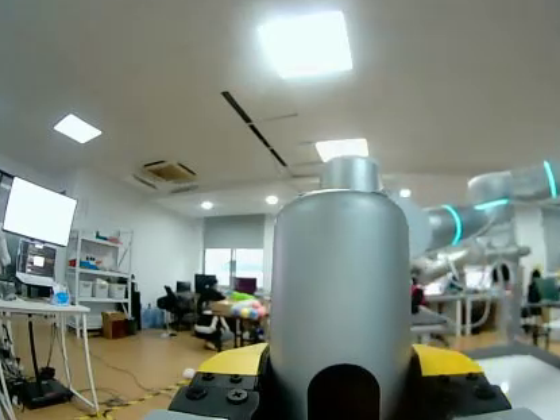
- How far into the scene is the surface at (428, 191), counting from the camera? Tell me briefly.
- Roughly 13.9 ft.
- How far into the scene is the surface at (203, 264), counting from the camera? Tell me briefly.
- Roughly 19.4 ft.
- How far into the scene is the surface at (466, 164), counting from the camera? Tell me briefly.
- Roughly 10.8 ft.
